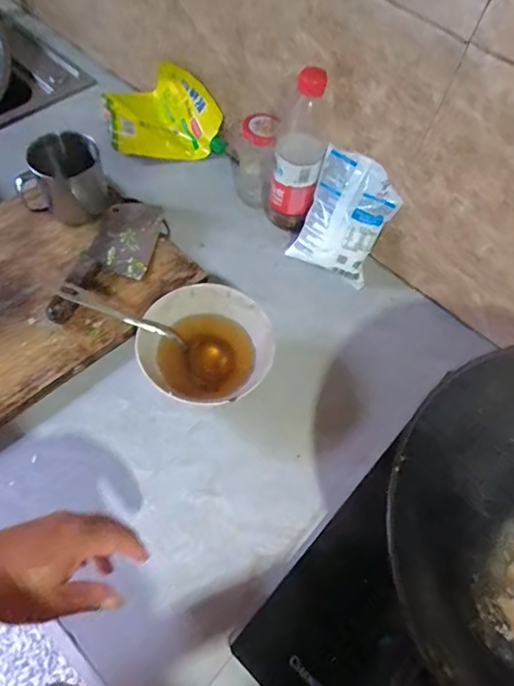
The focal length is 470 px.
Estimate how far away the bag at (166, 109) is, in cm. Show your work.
Edge pixels: (105, 109), (221, 109)
Real span: about 18.1 cm
Span in the image = 221 - 105 = 116 px
Distance = focal length * real span / span in the image = 470 * 18.1 / 116 = 73.3 cm
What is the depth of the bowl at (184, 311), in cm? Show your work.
Edge pixels: (135, 344), (275, 344)
Real span: about 16.4 cm
Span in the image = 275 - 135 = 140 px
Distance = focal length * real span / span in the image = 470 * 16.4 / 140 = 55.1 cm
